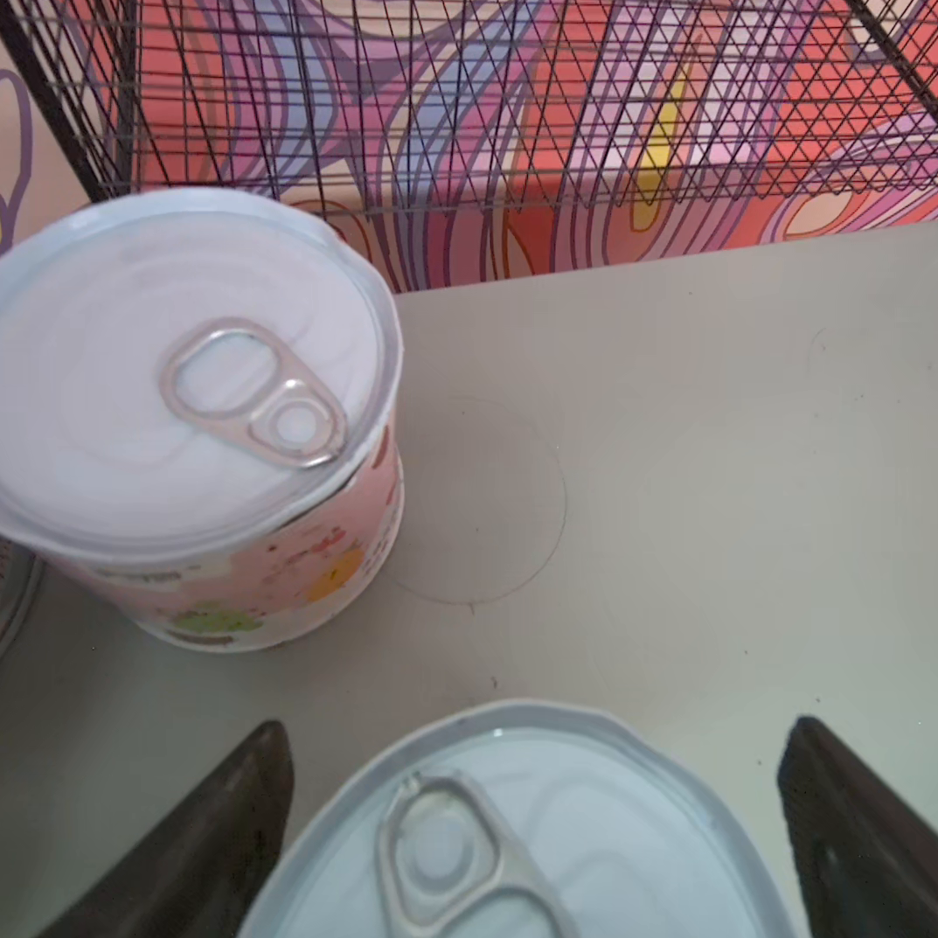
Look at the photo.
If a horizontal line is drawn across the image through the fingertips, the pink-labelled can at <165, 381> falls above it.
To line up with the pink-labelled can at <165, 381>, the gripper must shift left.
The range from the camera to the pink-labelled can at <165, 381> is 10 cm.
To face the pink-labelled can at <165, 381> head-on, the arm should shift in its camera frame up.
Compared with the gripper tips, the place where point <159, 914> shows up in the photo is lower.
